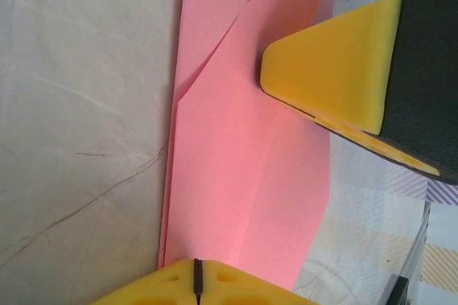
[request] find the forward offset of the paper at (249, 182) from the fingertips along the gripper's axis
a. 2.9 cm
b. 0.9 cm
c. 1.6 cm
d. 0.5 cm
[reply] a.
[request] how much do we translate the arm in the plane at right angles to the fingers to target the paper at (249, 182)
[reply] right by 1.8 cm and up by 1.6 cm
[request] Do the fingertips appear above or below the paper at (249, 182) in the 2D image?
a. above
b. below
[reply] b.
